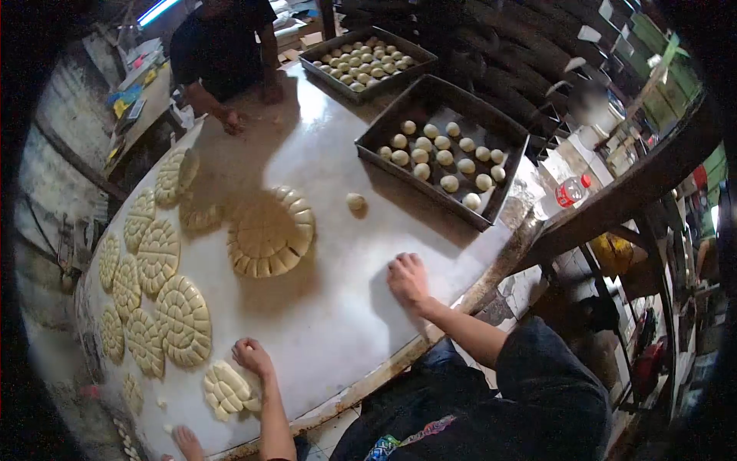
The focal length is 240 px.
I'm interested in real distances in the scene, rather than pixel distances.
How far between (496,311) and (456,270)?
1.070 metres

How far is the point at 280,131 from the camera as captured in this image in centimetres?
69.7

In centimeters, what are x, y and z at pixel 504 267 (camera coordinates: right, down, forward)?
(34.5, 8.3, 55.3)

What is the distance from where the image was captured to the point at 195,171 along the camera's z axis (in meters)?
0.661

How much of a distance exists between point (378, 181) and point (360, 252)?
193 mm

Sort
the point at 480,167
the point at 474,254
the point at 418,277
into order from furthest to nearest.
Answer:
the point at 480,167
the point at 474,254
the point at 418,277

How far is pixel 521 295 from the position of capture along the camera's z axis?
4.464 ft

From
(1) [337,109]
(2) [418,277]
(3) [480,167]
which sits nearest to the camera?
(2) [418,277]

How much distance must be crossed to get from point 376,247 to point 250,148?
0.541 m

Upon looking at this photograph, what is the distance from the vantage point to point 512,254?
1.834 ft

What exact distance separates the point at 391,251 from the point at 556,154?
2097 millimetres

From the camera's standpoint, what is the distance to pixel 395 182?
58.9cm

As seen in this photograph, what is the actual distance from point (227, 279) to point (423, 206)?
0.552m

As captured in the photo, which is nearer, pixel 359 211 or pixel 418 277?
pixel 418 277

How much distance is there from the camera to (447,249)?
56.2 centimetres

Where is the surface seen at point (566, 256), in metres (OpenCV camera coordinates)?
(1.452, 0.155, 1.344)

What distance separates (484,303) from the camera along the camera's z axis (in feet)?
4.441

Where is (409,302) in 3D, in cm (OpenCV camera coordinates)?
(7.5, 14.4, 49.0)

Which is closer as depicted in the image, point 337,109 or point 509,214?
point 509,214

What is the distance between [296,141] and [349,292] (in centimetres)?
49.7

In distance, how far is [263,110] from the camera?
0.711 meters

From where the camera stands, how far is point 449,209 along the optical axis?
1.863ft
